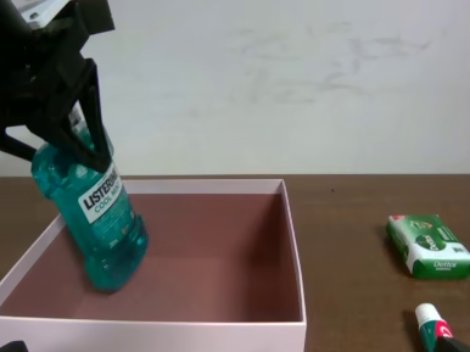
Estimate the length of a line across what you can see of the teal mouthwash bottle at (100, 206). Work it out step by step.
Real span: about 5.5 cm
Endpoints: (68, 225), (125, 193)
Span in pixels = sqrt((125 - 68)^2 + (225 - 193)^2) = 65 px
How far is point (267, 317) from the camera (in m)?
0.349
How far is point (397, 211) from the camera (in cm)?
51.2
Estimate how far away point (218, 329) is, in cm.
21.2
